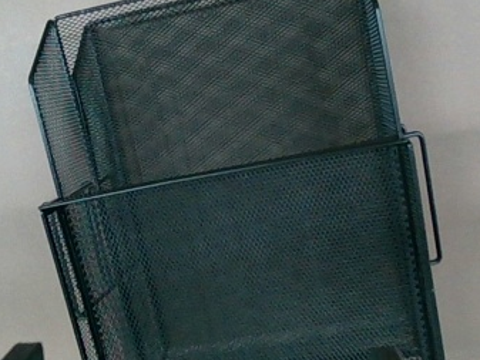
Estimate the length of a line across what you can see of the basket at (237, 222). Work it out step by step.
Real span ≈ 25.2 cm
Opposite edges: (56, 259), (418, 180)
Span in the image = √((418 - 56)² + (259 - 180)²) = 371 px
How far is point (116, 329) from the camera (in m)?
0.444
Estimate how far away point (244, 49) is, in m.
0.487
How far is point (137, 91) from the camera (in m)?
0.504
